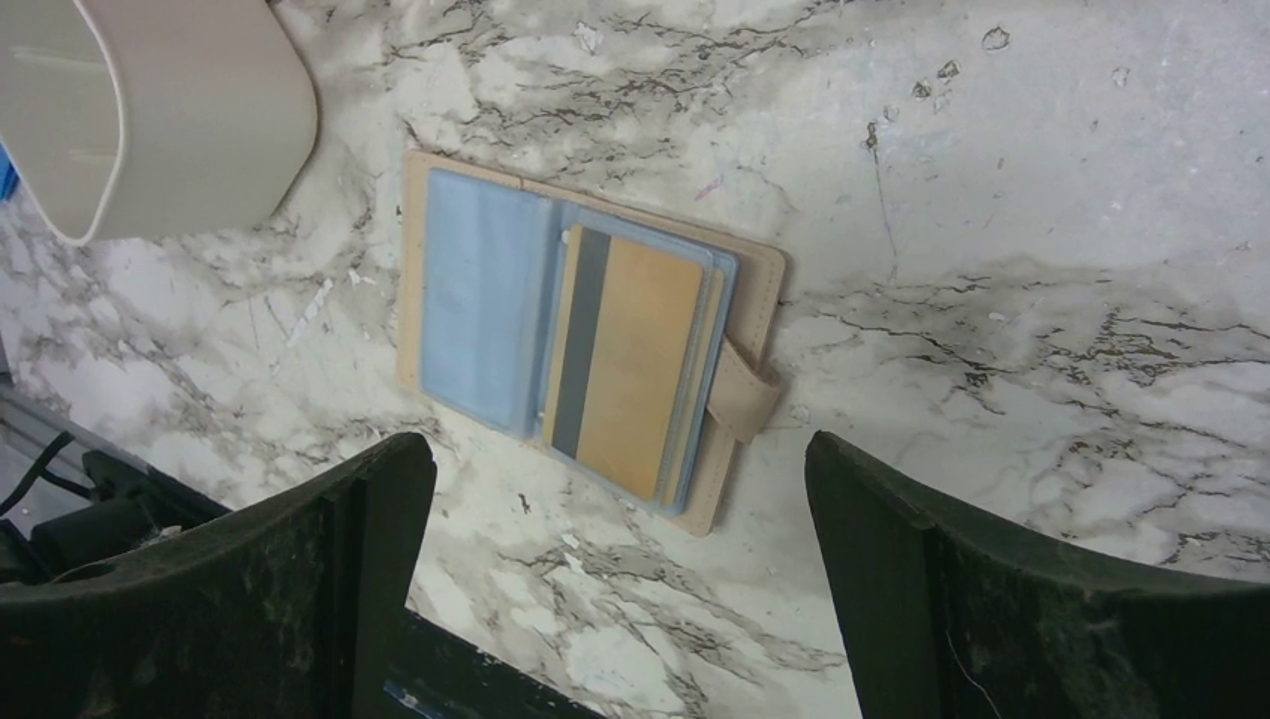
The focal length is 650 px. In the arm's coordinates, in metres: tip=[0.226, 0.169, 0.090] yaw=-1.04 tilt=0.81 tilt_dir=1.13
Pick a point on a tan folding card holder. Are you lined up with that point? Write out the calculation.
Tan folding card holder: pixel (743, 390)
Where the gripper would land if lowered vertically: (730, 382)
Error right in the image: about 0.004 m
Error up in the image: about -0.001 m
Image right, in the arm's axes = (cos(yaw), sin(yaw)) = (cos(-1.04), sin(-1.04)) = (0.506, -0.862)
Image up, in the arm's axes = (-sin(yaw), cos(yaw)) = (0.862, 0.506)
Move = error right * image right + error up * image up = 0.004 * (0.506, -0.862) + (-0.001) * (0.862, 0.506) = (0.001, -0.004) m
New position = tip + move = (0.226, 0.169) + (0.001, -0.004) = (0.227, 0.165) m
Distance to move = sqrt(0.001^2 + (-0.004)^2) = 0.004 m
Lined up (within 0.02 m)? 0.004 < 0.02, so yes
